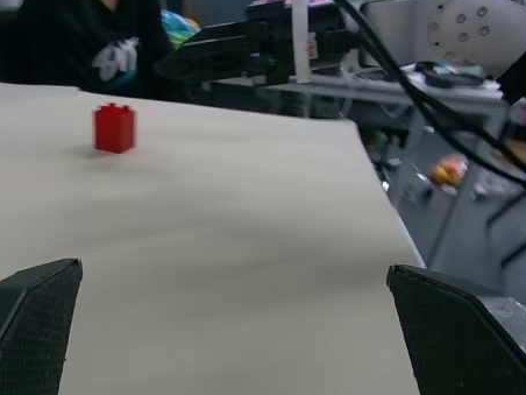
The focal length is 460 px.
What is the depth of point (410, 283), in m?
0.09
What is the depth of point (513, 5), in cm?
27.4
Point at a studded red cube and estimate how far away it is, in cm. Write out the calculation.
Pixel: (114, 119)
Endpoints: (115, 105), (115, 152)
Size in pixels = 152 - 105 = 47 px
Physical size ≈ 4.5 cm
Depth = focal length · physical size / size in pixels = 460 · 4.5 / 47 = 44.0 cm
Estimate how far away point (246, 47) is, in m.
0.31
